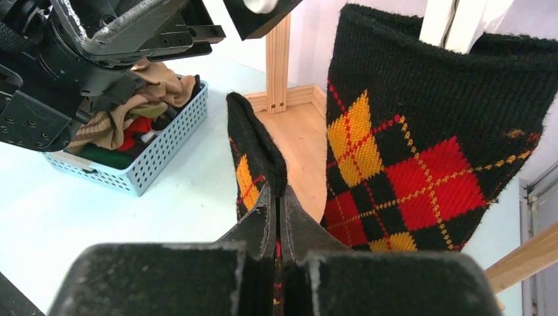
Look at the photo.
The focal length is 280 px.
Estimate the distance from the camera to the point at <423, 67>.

roughly 3.8 inches

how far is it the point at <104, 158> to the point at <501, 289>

roughly 21.8 inches

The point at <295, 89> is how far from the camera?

roughly 28.0 inches

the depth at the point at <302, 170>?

roughly 22.9 inches

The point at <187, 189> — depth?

roughly 21.2 inches

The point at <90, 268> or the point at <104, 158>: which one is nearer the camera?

the point at <90, 268>

